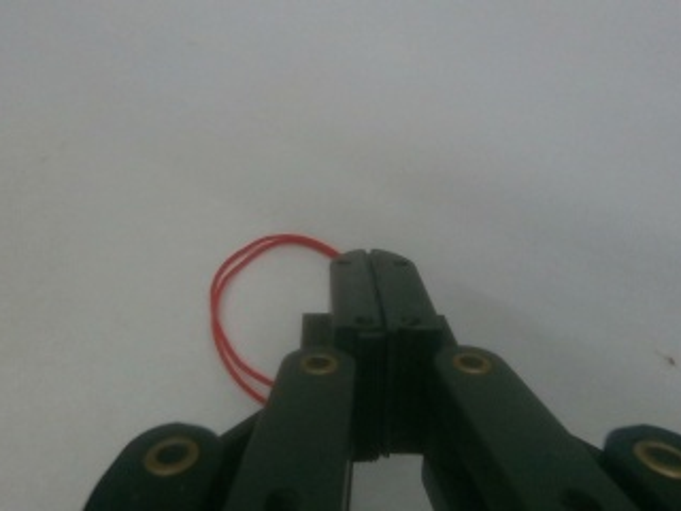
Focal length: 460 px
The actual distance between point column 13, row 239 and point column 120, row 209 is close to four centimetres.
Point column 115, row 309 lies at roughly thirteen centimetres from the camera.
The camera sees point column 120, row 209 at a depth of fifteen centimetres.
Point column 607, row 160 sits sixteen centimetres from the camera.
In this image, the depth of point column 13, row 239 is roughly fifteen centimetres.
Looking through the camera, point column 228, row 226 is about fifteen centimetres away.
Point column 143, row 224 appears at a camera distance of fifteen centimetres.
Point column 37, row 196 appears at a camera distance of fifteen centimetres.
